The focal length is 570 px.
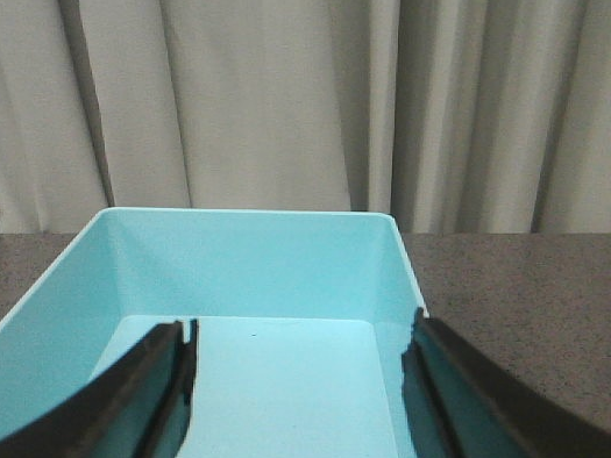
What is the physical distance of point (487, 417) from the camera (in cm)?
8.1

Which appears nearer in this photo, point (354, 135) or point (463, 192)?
point (354, 135)

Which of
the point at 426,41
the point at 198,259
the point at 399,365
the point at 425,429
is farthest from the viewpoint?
the point at 426,41

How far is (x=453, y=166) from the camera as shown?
68.8 centimetres

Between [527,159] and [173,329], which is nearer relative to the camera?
[173,329]

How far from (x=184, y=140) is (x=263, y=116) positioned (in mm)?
93

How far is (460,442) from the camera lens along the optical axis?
91 mm

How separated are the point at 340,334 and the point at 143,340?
1.285ft

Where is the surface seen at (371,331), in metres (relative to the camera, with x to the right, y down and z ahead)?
(0.057, 0.088, 0.490)

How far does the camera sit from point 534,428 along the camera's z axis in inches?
2.96

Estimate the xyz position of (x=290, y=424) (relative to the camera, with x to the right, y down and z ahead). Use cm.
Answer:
(-1.0, 13.3, 38.9)

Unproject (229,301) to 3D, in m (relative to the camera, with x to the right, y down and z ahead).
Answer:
(-0.066, 0.064, 0.499)

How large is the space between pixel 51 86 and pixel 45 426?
0.578 metres

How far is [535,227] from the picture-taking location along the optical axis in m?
0.721

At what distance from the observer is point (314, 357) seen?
45.7cm

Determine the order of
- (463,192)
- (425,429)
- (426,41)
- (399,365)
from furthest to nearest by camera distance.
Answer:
(463,192)
(426,41)
(399,365)
(425,429)

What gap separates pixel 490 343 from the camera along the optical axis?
487 millimetres

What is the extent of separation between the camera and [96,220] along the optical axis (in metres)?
0.448

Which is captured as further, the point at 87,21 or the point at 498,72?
the point at 498,72

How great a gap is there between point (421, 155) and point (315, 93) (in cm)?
14.9

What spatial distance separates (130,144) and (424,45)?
334 millimetres

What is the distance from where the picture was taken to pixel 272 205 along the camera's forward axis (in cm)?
66.6

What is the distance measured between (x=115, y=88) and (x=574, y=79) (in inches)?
19.78
